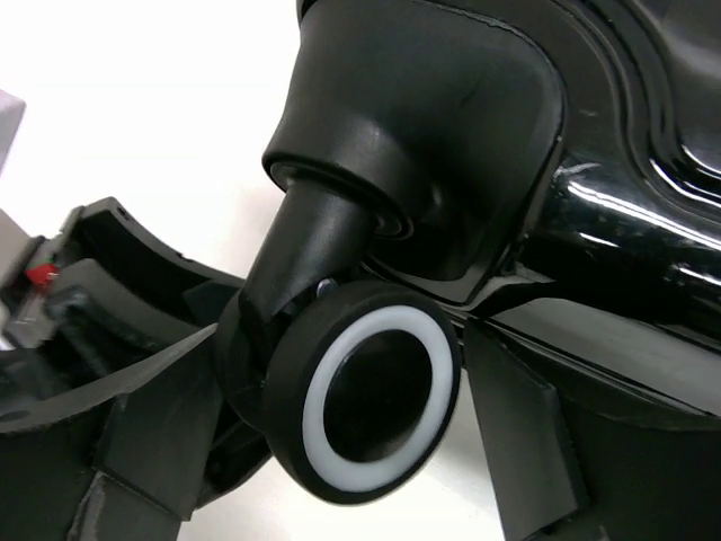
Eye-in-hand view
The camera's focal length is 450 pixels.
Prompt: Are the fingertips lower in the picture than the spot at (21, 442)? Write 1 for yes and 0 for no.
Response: 0

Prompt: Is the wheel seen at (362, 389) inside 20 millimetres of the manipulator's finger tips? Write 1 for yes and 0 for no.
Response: 0

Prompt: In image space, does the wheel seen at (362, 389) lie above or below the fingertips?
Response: below

